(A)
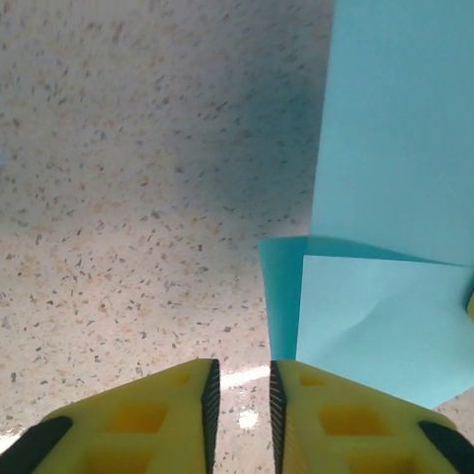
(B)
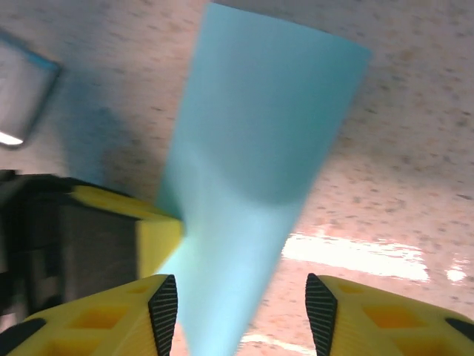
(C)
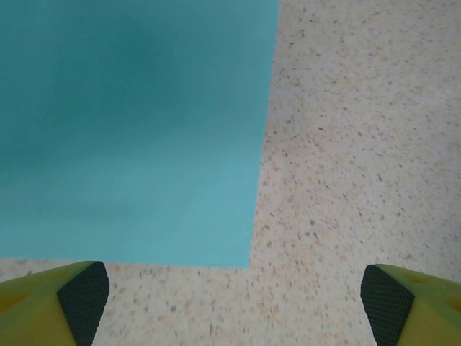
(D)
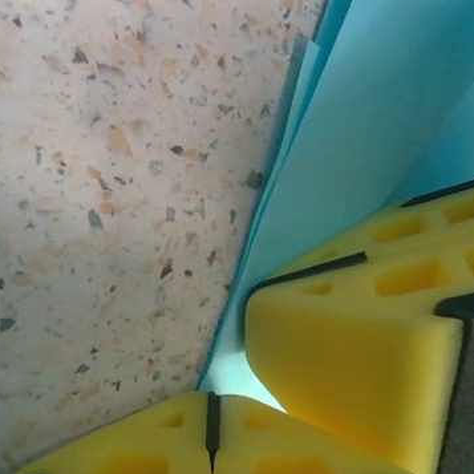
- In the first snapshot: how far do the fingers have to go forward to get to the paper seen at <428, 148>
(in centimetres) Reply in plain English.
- Around 5.3 centimetres to go.
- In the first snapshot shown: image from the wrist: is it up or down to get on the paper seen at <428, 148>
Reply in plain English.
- Camera frame says up.
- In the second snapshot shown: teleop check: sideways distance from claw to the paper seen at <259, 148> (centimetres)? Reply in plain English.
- 0.9 centimetres to the right to line up with the paper seen at <259, 148>.
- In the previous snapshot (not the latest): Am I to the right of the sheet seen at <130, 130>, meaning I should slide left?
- Yes.
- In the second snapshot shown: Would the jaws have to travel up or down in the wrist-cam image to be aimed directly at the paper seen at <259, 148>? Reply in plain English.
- Up.
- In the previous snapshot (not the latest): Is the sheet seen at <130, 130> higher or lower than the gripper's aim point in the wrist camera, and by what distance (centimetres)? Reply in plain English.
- About 2.2 centimetres up.
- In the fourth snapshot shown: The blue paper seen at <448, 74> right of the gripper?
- Yes.
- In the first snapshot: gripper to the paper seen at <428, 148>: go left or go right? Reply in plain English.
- Pretty sure it's right.
